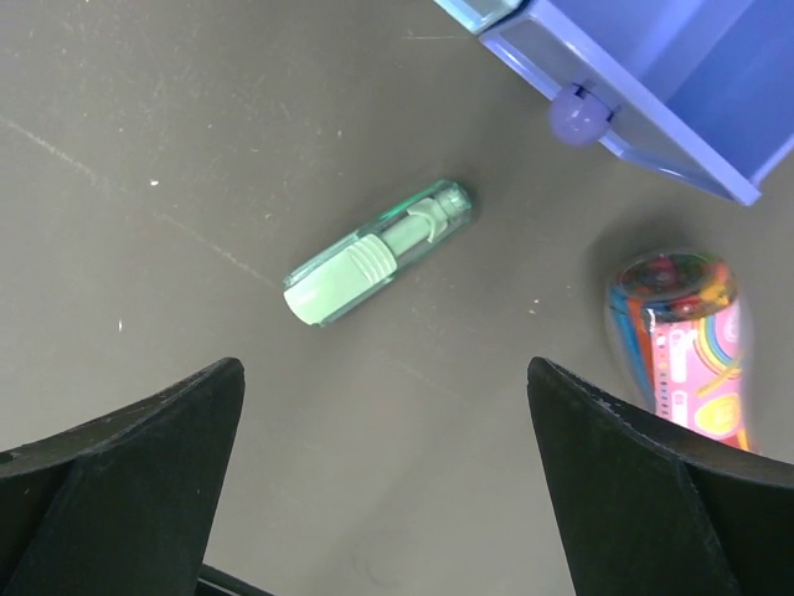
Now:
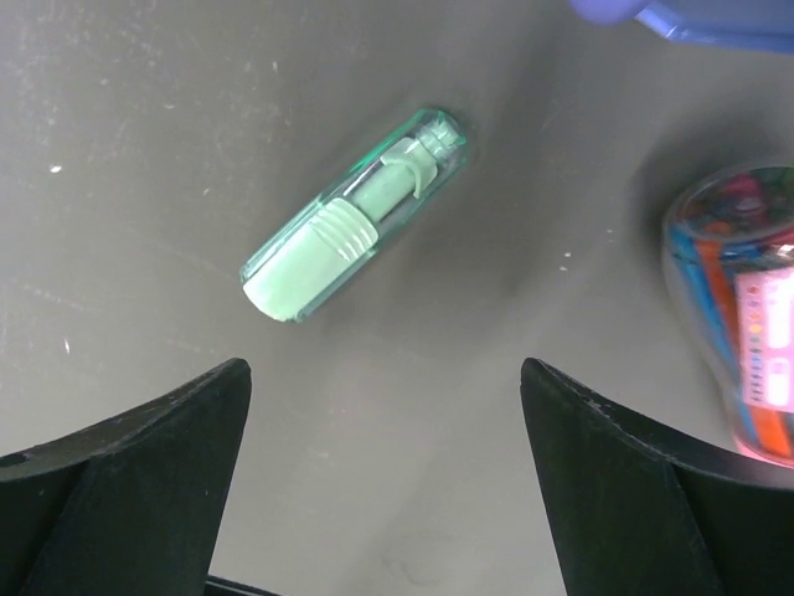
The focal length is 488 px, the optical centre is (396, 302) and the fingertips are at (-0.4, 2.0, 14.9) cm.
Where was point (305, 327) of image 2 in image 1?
[326, 332]
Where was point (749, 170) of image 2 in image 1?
[668, 254]
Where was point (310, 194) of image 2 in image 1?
[348, 229]
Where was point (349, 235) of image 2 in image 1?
[375, 263]
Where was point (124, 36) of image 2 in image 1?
[233, 97]
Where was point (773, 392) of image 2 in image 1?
[677, 419]
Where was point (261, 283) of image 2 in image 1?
[299, 292]
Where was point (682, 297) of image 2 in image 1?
[616, 339]
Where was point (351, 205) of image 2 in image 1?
[380, 240]
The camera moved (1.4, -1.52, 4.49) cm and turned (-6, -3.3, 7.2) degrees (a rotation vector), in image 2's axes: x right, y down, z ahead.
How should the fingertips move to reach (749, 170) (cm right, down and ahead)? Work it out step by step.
Match in image 1: (668, 254)
Lens distortion: small
Without the rotation = (668, 254) rotated by (6, 3.3, -7.2) degrees = (700, 161)
Shift in x = 700 − 749 = -49 px
Pixels from centre = 700 − 396 = 304 px
Depth = (focal length × move right − pixels from centre × move ahead) / shift = (488 × 1.4 − 304 × 4.49) / (-49) = (683.2 − 1364.96) / (-49) = -681.76 / (-49) = 13.9 cm
Right of the camera = (x − centre x) × depth / focal length = (749 − 396) × 13.9 / 488 = 10.1 cm
Down from the camera = (y − centre y) × depth / focal length = (170 − 302) × 13.9 / 488 = -3.8 cm
Offset = (right, down, depth) − fingertips = (10.1, -3.8, 13.9) − (-0.4, 2.0, 14.9) = (10.5, -5.8, -1.0) cm
Between the fingers? no
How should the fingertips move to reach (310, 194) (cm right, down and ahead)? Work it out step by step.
Match in image 1: (348, 229)
Lens distortion: small
Without the rotation = (348, 229) rotated by (6, 3.3, -7.2) degrees = (363, 181)
Shift in x = 363 − 310 = 53 px
Pixels from centre = 363 − 396 = -33 px
Depth = (focal length × move right − pixels from centre × move ahead) / shift = (488 × 1.4 − (-33) × 4.49) / 53 = (683.2 − (-148.17)) / 53 = 831.37 / 53 = 15.7 cm
Right of the camera = (x − centre x) × depth / focal length = (310 − 396) × 15.7 / 488 = -2.8 cm
Down from the camera = (y − centre y) × depth / focal length = (194 − 302) × 15.7 / 488 = -3.5 cm
Offset = (right, down, depth) − fingertips = (-2.8, -3.5, 15.7) − (-0.4, 2.0, 14.9) = (-2.4, -5.5, 0.8) cm
Between the fingers? no
